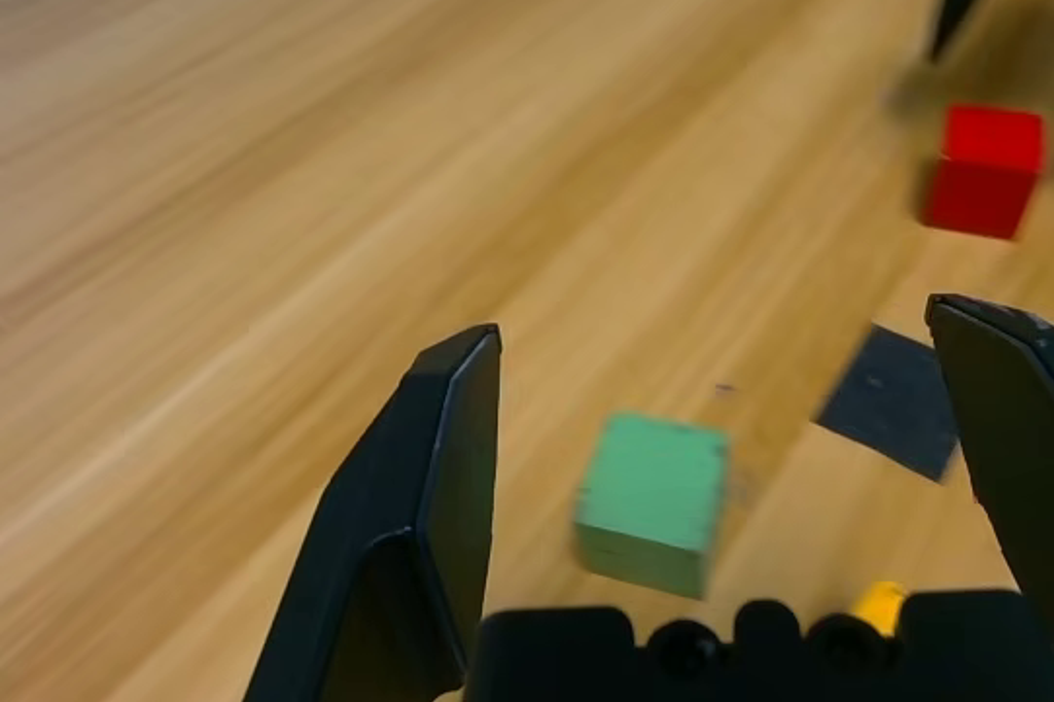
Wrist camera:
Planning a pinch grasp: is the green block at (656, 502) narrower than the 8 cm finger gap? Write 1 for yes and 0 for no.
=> 1
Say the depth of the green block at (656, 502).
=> about 0.228 m
